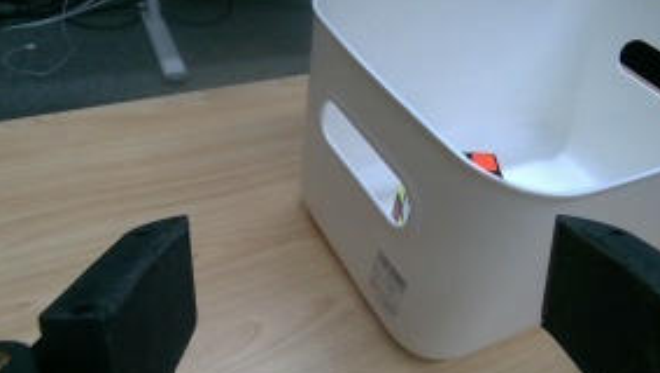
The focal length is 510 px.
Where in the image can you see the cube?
[483,159]

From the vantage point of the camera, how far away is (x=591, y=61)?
1.331ft

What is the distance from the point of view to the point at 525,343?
12.09 inches

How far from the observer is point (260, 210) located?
35.7 centimetres

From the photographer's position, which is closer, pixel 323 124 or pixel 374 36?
pixel 323 124

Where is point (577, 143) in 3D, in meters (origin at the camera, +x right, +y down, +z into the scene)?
(0.206, -0.036, 0.429)

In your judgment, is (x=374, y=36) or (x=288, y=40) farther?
(x=288, y=40)

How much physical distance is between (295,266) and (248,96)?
0.19 metres

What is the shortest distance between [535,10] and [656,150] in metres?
0.14

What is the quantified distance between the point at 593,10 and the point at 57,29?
171.8 cm

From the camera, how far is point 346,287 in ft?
1.05

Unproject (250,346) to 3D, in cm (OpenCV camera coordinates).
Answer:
(-4.5, 9.1, 28.0)

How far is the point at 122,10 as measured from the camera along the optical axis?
5.904 feet

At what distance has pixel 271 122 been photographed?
1.412 ft

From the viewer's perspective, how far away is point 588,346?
85 mm

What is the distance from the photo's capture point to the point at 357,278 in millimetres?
301

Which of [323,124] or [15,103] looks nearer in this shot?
[323,124]

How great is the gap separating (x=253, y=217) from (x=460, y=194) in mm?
188
